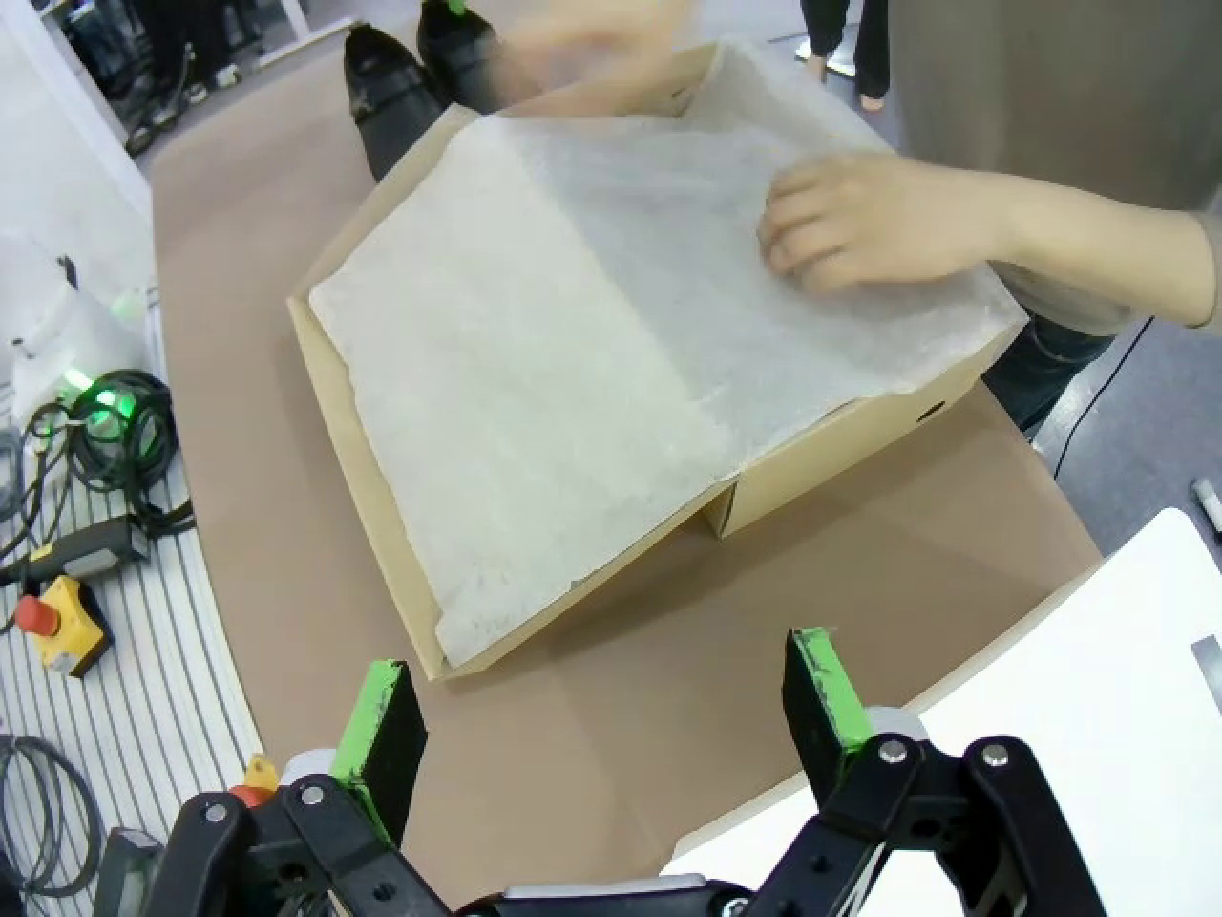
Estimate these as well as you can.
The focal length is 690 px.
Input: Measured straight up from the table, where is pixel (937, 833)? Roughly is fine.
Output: It's 13in up.
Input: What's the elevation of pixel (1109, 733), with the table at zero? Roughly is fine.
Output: Its height is 3in.
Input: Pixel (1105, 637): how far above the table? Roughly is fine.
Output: It's 5in up.
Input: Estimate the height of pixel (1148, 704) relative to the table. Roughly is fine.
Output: It's 4in up.
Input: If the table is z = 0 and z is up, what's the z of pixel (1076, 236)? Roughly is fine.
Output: Its height is 7in.
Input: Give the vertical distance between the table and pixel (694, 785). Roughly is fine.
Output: Its height is 0in.
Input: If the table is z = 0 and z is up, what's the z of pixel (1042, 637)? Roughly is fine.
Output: It's 6in up.
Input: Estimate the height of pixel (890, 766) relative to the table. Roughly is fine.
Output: Its height is 13in.
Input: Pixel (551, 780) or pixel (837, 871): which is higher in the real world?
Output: Pixel (837, 871) is higher.
